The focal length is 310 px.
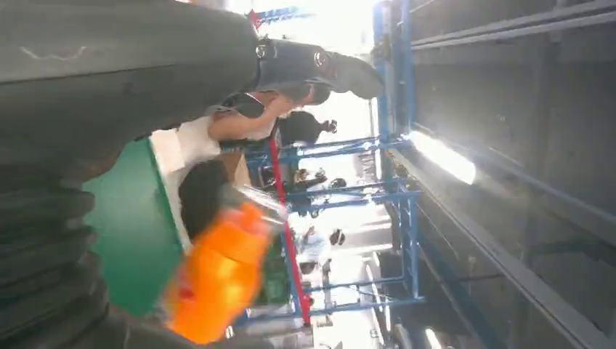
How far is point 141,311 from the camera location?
2.190 ft

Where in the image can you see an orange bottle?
(221, 275)

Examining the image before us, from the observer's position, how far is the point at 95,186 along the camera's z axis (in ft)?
1.921
